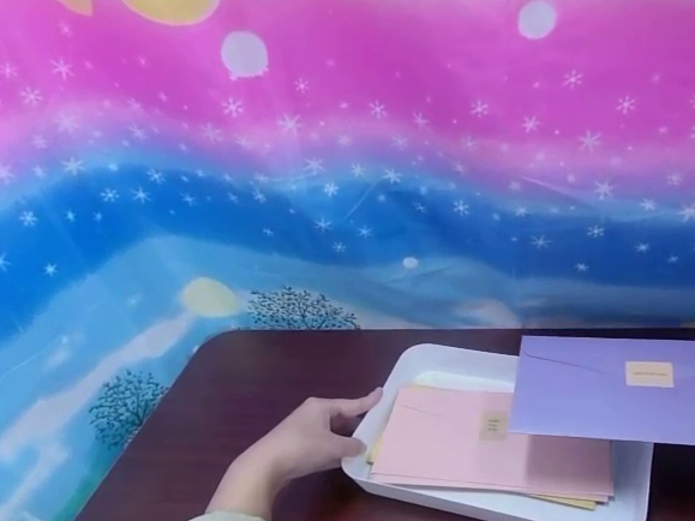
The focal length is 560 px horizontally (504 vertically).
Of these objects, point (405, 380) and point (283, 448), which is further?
point (405, 380)

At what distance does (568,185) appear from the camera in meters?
0.46

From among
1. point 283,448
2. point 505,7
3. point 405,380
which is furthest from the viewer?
point 405,380

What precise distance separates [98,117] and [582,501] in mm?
601

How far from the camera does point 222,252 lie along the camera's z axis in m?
0.70

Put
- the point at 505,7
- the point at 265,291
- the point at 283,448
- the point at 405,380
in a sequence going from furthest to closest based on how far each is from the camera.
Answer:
the point at 265,291
the point at 405,380
the point at 283,448
the point at 505,7

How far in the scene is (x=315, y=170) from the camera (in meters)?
0.56

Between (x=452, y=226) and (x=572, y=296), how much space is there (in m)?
0.15

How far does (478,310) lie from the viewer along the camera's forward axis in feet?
2.12

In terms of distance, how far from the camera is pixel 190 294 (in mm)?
751

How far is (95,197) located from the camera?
65.4cm

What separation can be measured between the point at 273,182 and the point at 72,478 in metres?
0.38

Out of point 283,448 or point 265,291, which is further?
point 265,291

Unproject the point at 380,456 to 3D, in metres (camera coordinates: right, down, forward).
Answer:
(0.031, 0.209, 0.534)

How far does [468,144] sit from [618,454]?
33.5 cm

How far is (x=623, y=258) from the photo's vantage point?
1.616 feet

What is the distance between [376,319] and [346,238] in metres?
0.15

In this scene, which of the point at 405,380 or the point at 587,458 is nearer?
the point at 587,458

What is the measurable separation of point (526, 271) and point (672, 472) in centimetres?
25.0

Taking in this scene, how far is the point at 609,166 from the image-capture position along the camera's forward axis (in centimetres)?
43.8

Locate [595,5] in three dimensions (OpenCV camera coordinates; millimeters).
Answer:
(170, -197, 375)

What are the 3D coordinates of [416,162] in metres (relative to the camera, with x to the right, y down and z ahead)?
(0.065, -0.103, 0.537)

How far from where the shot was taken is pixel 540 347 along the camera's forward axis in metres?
0.48
